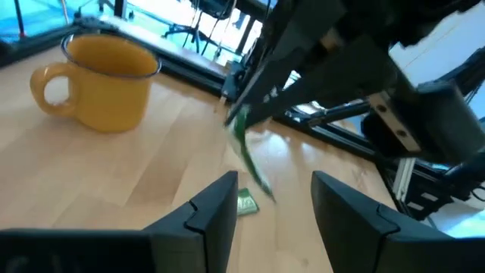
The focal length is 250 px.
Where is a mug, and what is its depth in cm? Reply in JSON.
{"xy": [110, 106], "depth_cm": 30.9}
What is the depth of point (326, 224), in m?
0.088
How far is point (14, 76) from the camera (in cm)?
34.3
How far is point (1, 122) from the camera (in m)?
0.284
